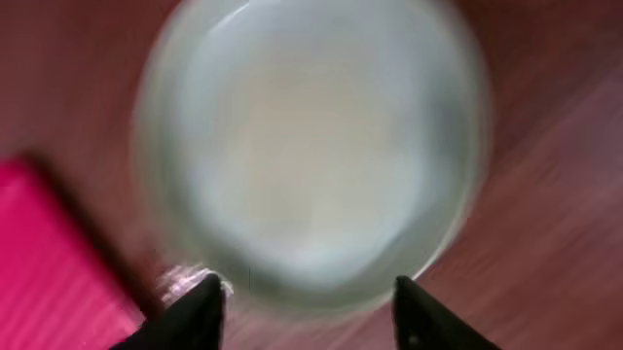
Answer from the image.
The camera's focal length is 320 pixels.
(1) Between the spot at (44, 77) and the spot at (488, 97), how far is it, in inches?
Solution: 12.7in.
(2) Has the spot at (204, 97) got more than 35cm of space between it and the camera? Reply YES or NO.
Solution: NO.
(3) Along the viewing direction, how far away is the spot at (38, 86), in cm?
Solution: 25.8cm.
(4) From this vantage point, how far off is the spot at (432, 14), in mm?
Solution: 157mm.
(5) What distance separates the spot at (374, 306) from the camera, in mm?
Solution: 181mm.
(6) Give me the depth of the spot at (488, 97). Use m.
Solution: 0.153m.
